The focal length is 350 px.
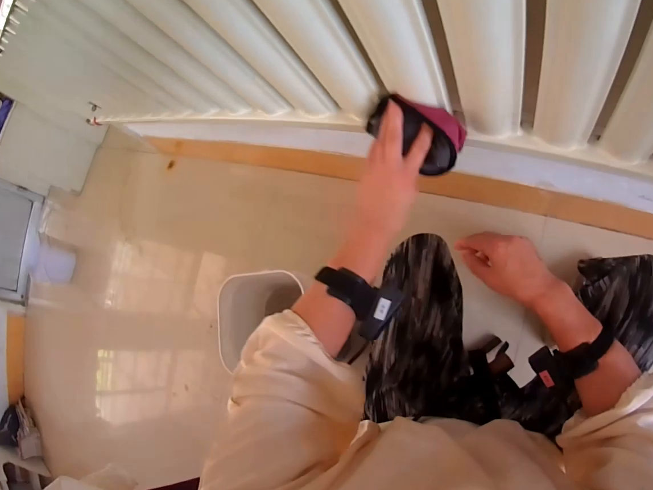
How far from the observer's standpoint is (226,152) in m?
1.085

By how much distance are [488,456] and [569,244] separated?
2.238 ft

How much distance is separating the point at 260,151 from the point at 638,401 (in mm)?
1007

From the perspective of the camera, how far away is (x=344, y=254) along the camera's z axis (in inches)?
16.60

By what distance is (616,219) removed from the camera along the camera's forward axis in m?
0.606

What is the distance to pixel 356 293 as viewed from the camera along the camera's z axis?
39.7 centimetres

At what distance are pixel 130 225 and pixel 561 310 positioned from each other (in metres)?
2.060

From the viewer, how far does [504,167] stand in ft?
2.010

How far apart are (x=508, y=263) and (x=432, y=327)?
0.687ft

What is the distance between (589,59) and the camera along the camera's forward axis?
19.6 centimetres

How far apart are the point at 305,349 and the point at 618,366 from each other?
1.114ft

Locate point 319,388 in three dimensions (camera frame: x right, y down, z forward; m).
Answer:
(-0.011, 0.149, 0.346)

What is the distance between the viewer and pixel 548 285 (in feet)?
1.084

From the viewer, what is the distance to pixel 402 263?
1.946 feet

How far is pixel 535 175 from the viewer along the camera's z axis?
591mm

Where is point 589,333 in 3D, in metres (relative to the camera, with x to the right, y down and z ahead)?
(0.276, 0.103, 0.289)

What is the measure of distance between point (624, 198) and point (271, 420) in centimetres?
69.5

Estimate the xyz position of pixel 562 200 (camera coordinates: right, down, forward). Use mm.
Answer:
(538, -96, 668)
